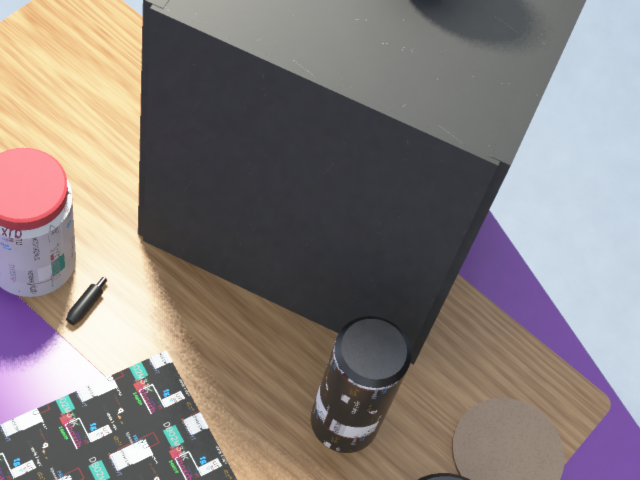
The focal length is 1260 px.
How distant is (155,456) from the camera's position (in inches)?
36.17

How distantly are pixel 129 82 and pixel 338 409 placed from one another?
37.6cm

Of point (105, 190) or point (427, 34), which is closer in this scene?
point (427, 34)

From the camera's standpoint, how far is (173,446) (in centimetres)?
92.4

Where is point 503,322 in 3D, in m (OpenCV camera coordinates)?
(0.150, 0.067, 1.029)

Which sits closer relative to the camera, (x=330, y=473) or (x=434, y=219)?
(x=434, y=219)

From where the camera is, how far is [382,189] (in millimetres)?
820

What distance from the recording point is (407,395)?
3.231ft

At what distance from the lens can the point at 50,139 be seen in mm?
1057

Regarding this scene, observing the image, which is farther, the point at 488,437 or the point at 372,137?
the point at 488,437

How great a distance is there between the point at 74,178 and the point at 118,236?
0.216 ft

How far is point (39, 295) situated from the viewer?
0.977 m

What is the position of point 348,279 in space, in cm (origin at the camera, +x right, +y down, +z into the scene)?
(2.1, 2.9, 93.0)

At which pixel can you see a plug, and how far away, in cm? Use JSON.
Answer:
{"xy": [86, 302], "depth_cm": 97.4}

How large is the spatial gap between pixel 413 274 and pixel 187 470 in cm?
21.9

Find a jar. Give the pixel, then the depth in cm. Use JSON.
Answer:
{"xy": [35, 223], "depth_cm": 89.0}

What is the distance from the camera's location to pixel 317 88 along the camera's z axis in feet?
2.509

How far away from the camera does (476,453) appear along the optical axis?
964 mm

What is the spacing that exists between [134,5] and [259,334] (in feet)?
4.186
